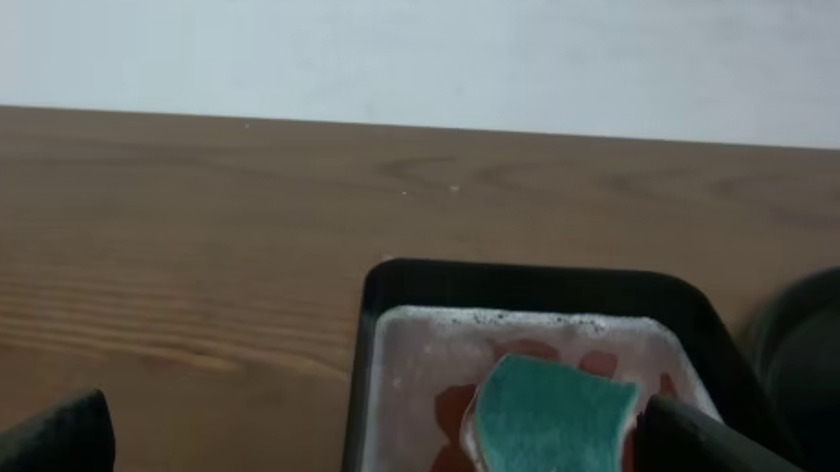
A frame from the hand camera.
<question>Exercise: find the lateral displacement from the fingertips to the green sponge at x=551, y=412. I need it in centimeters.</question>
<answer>7.7 centimeters right</answer>
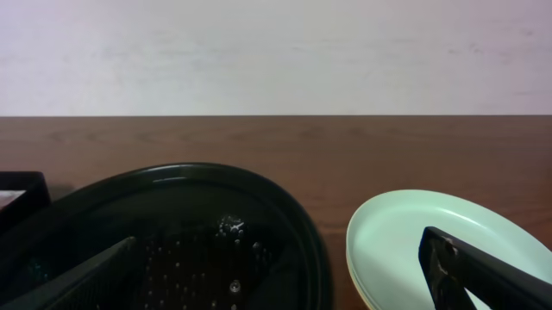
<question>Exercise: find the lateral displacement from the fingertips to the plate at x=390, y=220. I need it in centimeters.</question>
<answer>13.0 centimeters right</answer>
